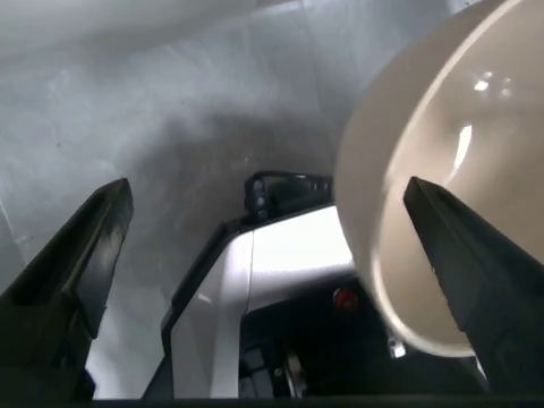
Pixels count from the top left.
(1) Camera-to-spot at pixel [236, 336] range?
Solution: 44.8 centimetres, roughly.
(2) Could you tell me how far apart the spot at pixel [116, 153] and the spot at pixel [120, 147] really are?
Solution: Close to 1.2 centimetres.
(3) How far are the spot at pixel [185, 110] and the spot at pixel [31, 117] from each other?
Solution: It comes to 24.5 centimetres.
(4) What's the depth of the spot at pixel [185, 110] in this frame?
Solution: I'd say 61.2 centimetres.
